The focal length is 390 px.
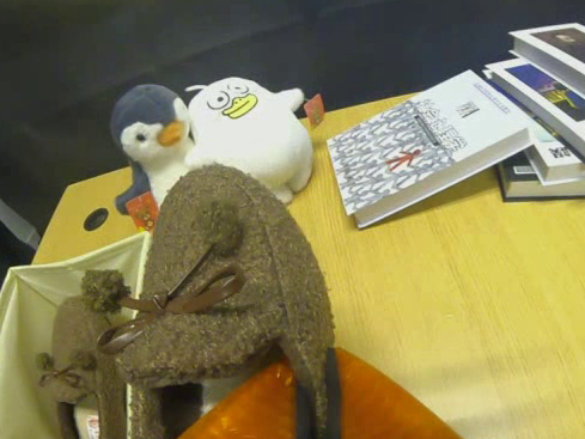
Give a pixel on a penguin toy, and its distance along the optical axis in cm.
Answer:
(150, 139), 40.6 cm

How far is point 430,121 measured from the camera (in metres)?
0.457

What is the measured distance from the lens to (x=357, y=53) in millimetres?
644

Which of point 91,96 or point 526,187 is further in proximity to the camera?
point 91,96

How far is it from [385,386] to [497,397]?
0.836 feet

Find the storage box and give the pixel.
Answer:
[13, 378]

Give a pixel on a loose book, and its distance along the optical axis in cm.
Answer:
[421, 145], 44.0 cm

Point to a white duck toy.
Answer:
[250, 133]

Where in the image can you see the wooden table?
(559,330)

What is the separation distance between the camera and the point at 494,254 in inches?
14.89

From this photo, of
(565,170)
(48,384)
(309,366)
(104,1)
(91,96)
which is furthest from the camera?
(91,96)

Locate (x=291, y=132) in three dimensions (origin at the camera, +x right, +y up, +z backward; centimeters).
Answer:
(-0.2, 12.4, -47.1)

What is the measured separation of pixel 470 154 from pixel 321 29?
403mm

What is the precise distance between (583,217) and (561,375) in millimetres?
220

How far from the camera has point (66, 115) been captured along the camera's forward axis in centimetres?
65.9

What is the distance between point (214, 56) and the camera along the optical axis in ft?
2.052

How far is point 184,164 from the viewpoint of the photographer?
0.444 metres

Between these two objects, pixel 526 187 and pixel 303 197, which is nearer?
pixel 526 187

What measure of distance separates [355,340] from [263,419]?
0.282 metres

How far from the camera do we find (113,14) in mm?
528

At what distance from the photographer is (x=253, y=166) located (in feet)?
1.495

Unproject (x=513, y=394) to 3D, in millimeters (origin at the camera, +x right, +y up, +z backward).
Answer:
(197, -190, -274)
